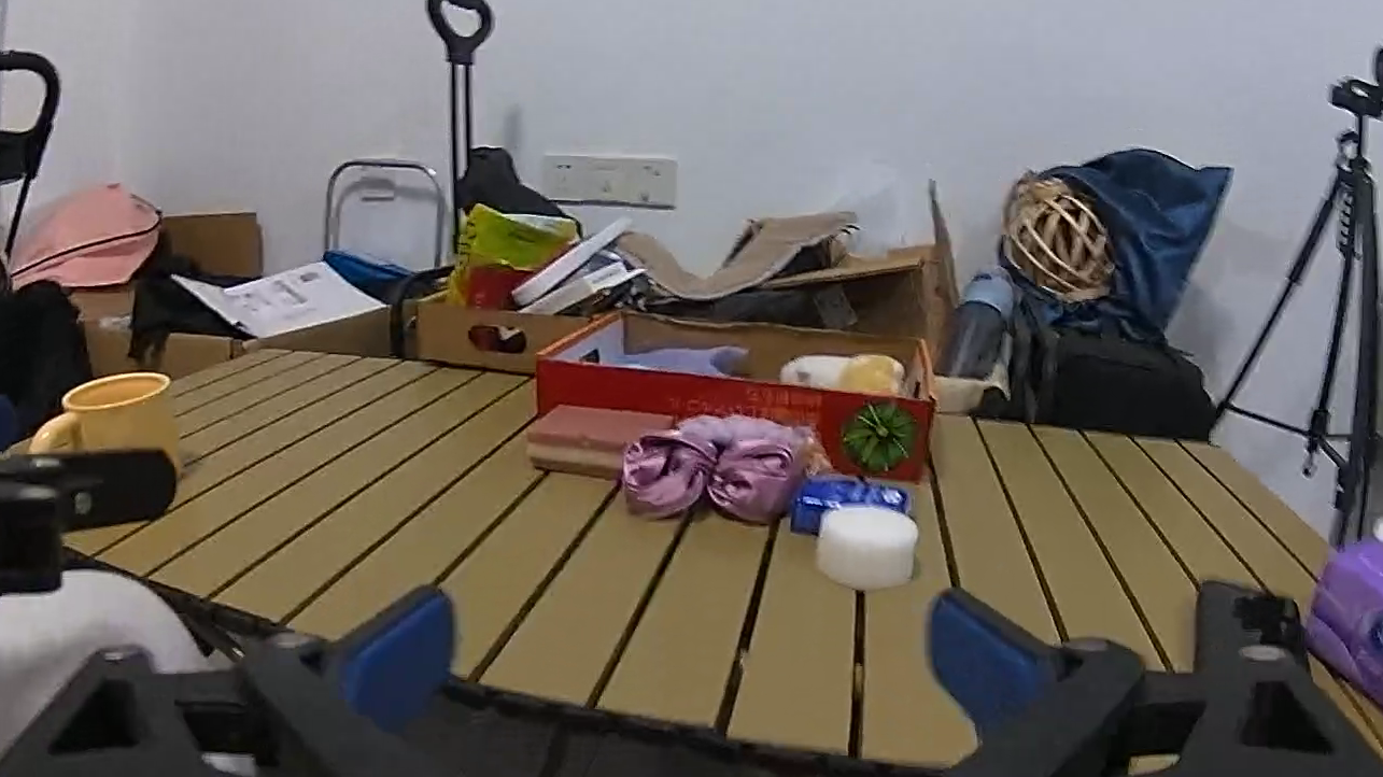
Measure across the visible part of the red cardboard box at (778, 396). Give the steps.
Real size ~ 32.7 cm
Edges: (536, 372), (935, 412)
Size in the image = sqrt((935 - 536)**2 + (412 - 372)**2) = 401 px
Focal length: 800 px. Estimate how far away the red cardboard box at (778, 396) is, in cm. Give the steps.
Depth = focal length * real size / size in the image = 800 * 32.7 / 401 = 65.2 cm
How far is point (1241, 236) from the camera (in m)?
1.173
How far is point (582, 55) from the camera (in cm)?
137.0
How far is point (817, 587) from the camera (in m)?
0.463
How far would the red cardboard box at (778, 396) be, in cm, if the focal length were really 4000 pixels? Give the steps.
Depth = focal length * real size / size in the image = 4000 * 32.7 / 401 = 326.2 cm
